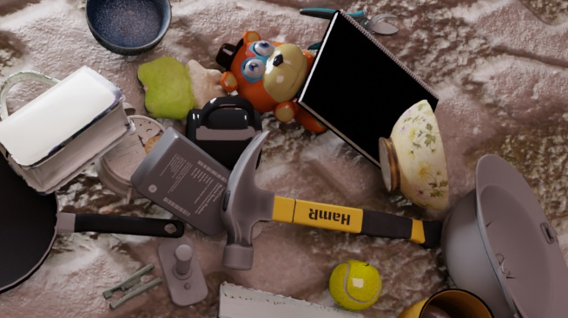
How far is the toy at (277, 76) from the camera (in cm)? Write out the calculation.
Endpoints: (220, 80), (326, 129)
Real size ~ 15.7 cm
Apparent size = sqrt((326 - 220)**2 + (129 - 80)**2) = 117 px
Focal length ~ 800 px
Depth = focal length * real size / apparent size = 800 * 15.7 / 117 = 107.4 cm
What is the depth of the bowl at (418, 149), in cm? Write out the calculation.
Endpoints: (414, 103), (437, 213)
Real size ~ 14.4 cm
Apparent size = sqrt((437 - 414)**2 + (213 - 103)**2) = 112 px
Depth = focal length * real size / apparent size = 800 * 14.4 / 112 = 102.9 cm
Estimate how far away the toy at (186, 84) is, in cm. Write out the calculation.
Endpoints: (137, 74), (222, 74)
Real size ~ 11.3 cm
Apparent size = 222 - 137 = 85 px
Depth = focal length * real size / apparent size = 800 * 11.3 / 85 = 106.4 cm
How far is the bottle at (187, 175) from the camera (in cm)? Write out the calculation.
Endpoints: (136, 169), (225, 229)
Real size ~ 13.5 cm
Apparent size = sqrt((225 - 136)**2 + (229 - 169)**2) = 107 px
Depth = focal length * real size / apparent size = 800 * 13.5 / 107 = 100.9 cm
